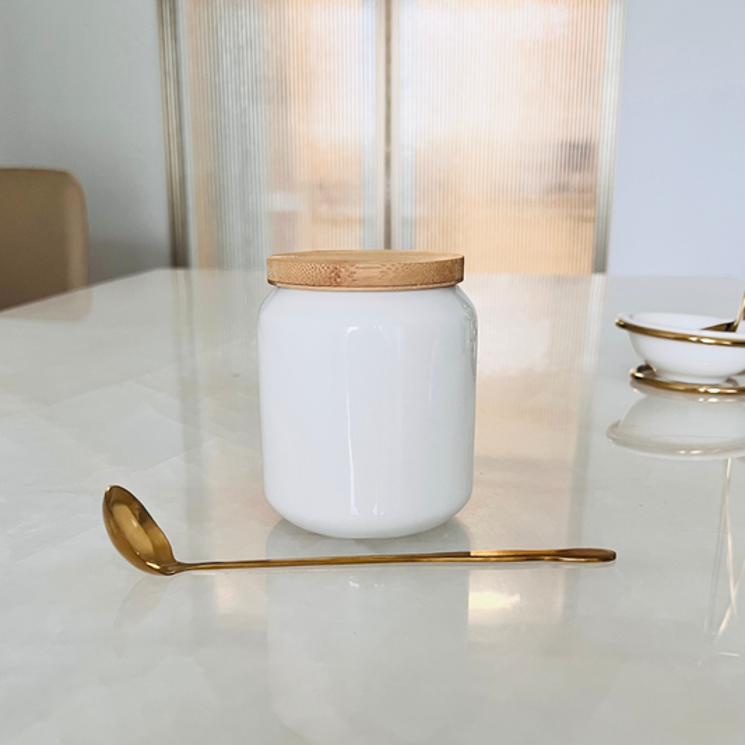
(1) Between the spoon handle at (428, 557) and the wooden lid at (365, 270), what's the distance? Round it. Tell me briefly.
Solution: 13 cm
(2) If I'm looking through this camera, how far away is the white ceramic jar at (368, 390)? Round it. Tell me briefly.
Solution: 51 cm.
(3) At what distance from the camera does the spoon handle at (428, 557) appear? Round it. Answer in a sentence.
Solution: The depth is 51 cm.
